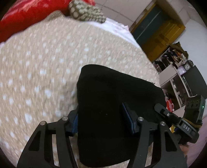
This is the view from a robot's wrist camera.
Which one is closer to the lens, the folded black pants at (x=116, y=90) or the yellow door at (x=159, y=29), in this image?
The folded black pants is closer to the camera.
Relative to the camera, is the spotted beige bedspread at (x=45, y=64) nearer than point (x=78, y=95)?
no
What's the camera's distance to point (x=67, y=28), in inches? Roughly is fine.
11in from the camera.
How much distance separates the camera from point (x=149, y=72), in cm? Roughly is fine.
Close to 40cm.
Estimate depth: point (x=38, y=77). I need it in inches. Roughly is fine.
I'd say 5in.
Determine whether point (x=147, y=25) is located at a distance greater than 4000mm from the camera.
no
